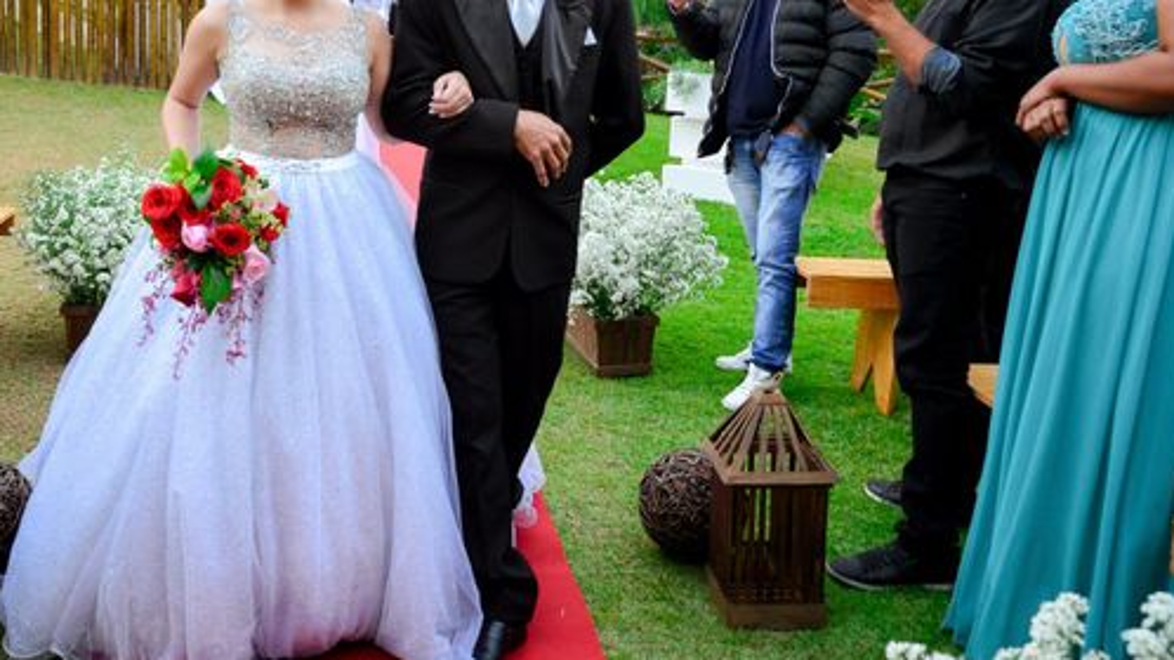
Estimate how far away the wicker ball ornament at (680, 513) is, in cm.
390.6
